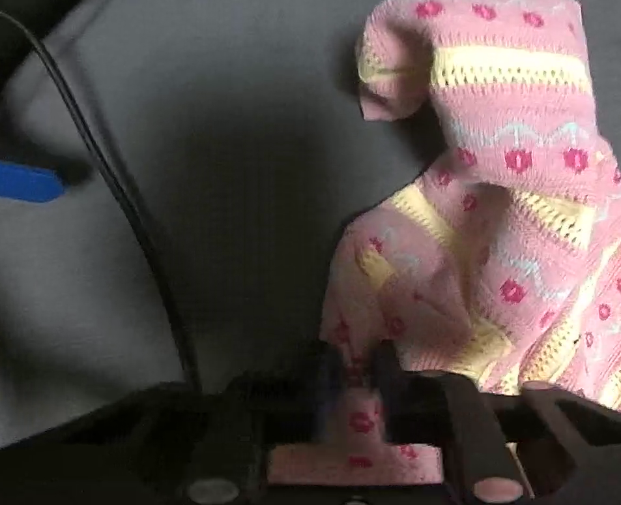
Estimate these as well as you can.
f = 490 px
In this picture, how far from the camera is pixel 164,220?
Around 7.3 inches.
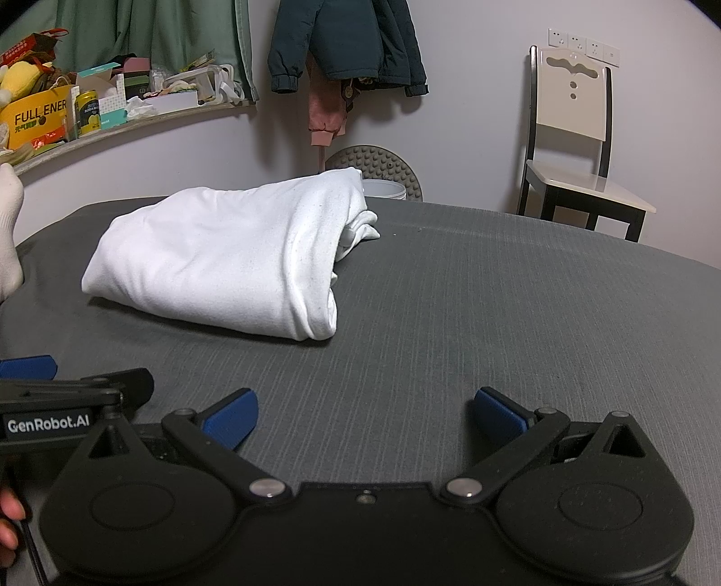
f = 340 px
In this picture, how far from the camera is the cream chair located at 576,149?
Around 41.5 inches.
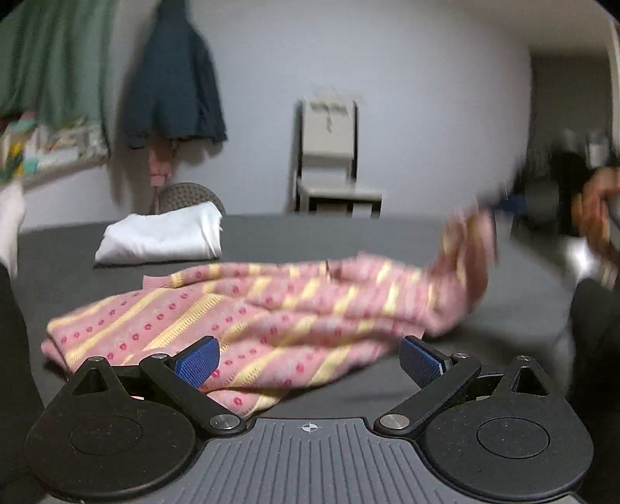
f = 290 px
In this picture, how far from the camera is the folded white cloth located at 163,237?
Around 17.4 inches.
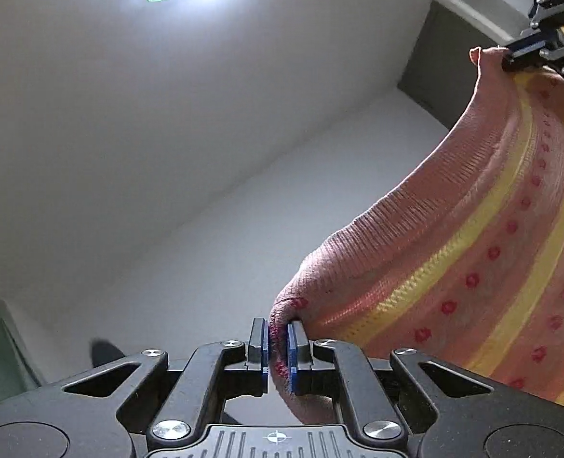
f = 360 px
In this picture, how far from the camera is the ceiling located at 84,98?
Around 37.8 inches.
